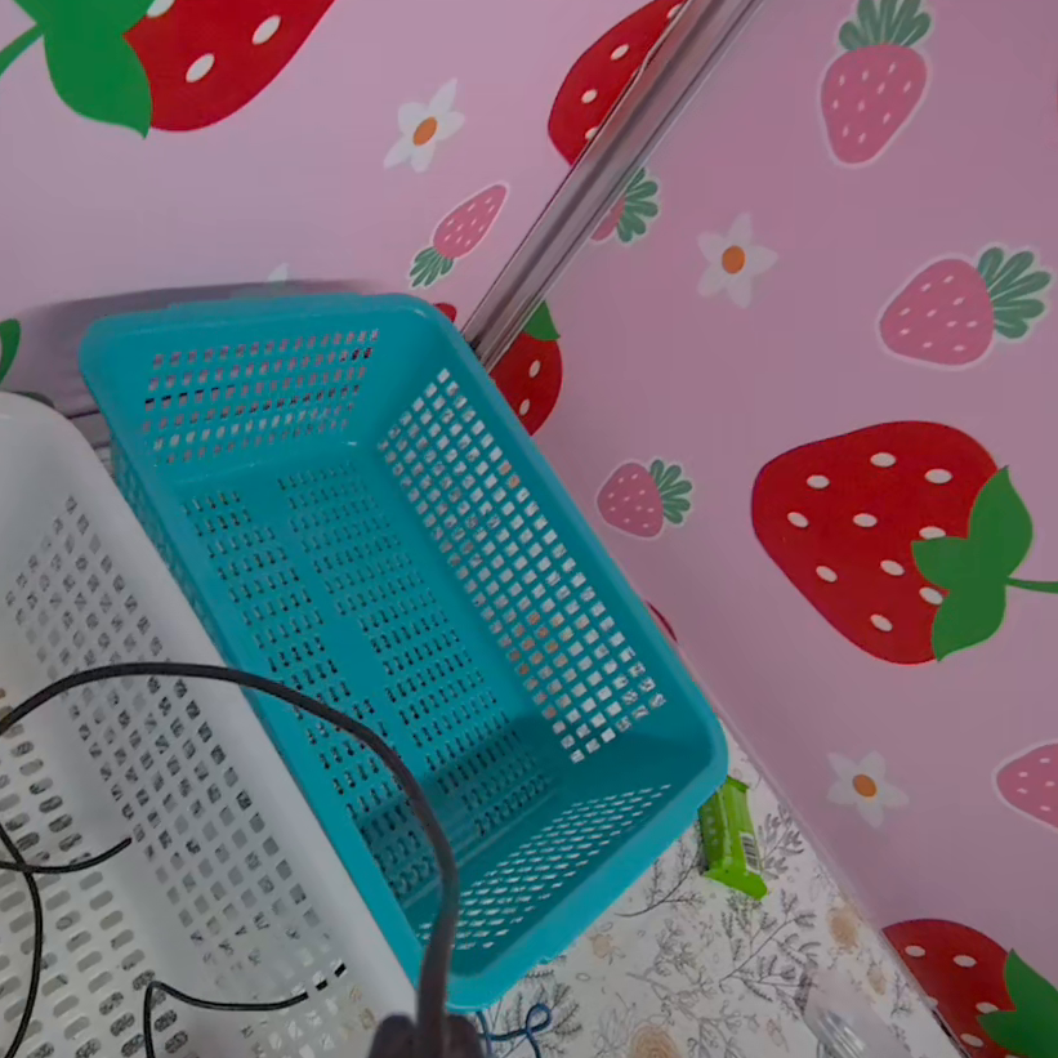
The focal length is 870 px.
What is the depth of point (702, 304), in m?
0.650
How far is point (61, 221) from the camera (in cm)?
39.2
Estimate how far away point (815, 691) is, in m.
0.681
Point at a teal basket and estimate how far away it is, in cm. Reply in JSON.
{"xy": [246, 321], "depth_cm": 47.3}
